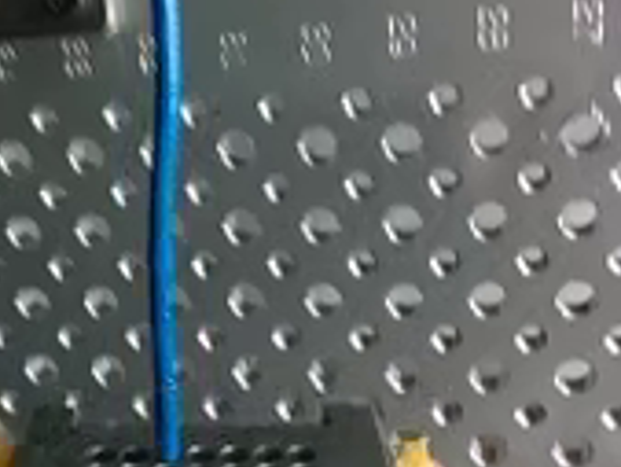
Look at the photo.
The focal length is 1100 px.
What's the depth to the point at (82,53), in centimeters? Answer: 27.5 centimeters.
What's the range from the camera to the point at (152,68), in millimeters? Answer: 274 millimeters.
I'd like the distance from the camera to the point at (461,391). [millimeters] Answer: 283 millimeters.
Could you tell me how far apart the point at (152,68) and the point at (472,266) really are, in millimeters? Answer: 92 millimeters.
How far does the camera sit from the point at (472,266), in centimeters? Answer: 27.4 centimeters.
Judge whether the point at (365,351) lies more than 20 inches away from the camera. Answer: Nope.
